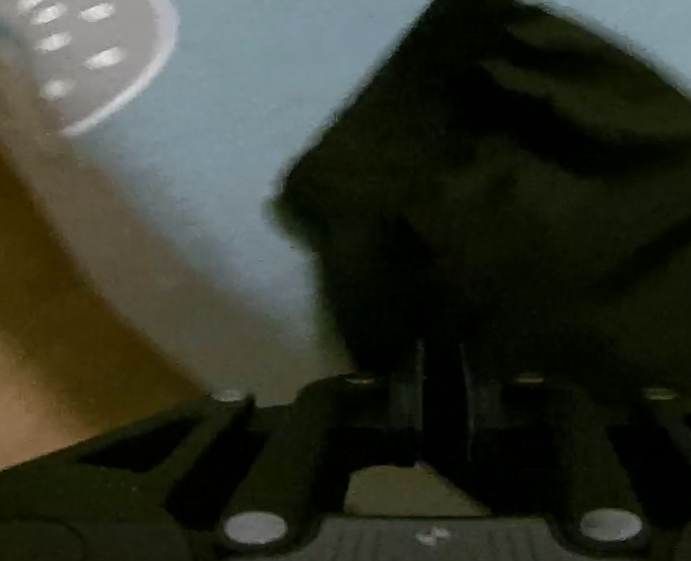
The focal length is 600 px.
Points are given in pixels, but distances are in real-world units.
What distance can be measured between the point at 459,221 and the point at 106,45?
13.0 centimetres

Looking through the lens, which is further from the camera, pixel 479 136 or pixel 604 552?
pixel 479 136

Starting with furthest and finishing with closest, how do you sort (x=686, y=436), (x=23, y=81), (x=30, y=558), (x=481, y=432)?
(x=23, y=81) → (x=481, y=432) → (x=686, y=436) → (x=30, y=558)

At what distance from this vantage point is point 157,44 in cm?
18.0

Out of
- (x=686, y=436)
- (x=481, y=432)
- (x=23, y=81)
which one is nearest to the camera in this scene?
(x=686, y=436)

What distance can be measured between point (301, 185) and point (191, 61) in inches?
2.20

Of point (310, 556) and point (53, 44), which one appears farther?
point (53, 44)

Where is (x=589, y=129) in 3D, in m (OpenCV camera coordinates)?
(0.084, -0.051, 0.190)

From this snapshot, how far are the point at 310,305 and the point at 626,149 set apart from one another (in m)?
0.121

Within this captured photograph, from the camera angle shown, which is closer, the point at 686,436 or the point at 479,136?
the point at 686,436

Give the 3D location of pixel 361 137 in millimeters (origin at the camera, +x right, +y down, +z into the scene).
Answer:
(5, -45, 186)

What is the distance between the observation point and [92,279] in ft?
0.563

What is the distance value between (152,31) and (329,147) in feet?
0.239

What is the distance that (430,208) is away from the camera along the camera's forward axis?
7.30 inches

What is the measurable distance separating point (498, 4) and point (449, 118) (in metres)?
0.051

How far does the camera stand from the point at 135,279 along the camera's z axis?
171 millimetres

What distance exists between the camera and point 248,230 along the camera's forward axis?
0.175 metres

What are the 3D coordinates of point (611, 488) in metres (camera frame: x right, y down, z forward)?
(0.033, 0.028, 0.070)

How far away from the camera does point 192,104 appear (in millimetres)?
179

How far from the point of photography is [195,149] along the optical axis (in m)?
0.176

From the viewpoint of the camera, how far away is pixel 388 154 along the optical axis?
0.615 ft

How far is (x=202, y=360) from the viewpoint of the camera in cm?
17.1

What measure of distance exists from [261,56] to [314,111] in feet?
0.089
